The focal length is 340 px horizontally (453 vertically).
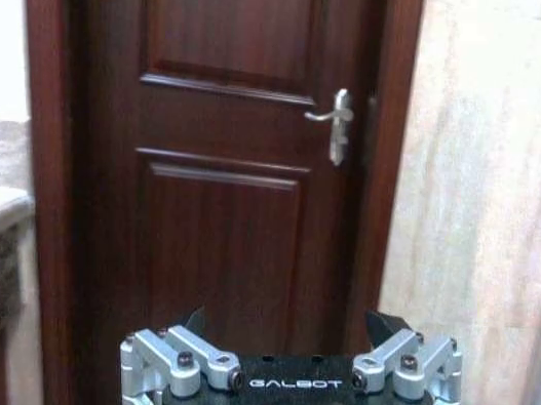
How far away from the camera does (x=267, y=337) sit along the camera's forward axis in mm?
964

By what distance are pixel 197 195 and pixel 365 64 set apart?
0.498 metres

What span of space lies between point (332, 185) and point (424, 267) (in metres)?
0.286

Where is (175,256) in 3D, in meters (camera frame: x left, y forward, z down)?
(0.256, 0.893, 0.110)

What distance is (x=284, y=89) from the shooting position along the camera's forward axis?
33.36 inches

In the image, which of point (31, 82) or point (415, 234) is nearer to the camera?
point (31, 82)

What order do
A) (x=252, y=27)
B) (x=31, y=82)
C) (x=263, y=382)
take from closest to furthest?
(x=263, y=382), (x=31, y=82), (x=252, y=27)

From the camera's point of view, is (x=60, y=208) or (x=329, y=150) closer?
(x=60, y=208)

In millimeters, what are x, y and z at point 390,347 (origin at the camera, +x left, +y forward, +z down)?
(-50, 139, 45)

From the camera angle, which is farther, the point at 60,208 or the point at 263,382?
the point at 60,208

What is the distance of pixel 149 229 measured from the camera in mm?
872

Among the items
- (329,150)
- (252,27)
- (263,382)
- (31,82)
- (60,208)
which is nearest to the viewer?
(263,382)

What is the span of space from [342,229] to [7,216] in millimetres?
766

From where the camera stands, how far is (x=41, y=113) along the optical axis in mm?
692

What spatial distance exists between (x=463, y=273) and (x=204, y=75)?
0.771 metres

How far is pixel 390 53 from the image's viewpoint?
2.462 ft

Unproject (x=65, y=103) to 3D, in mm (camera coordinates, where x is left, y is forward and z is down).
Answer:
(440, 709, -160)

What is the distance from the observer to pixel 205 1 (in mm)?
795

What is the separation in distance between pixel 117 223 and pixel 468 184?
89.8cm

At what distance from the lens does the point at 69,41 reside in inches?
27.74

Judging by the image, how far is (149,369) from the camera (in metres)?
0.150

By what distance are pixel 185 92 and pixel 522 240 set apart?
0.922 meters

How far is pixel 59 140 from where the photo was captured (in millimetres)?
707
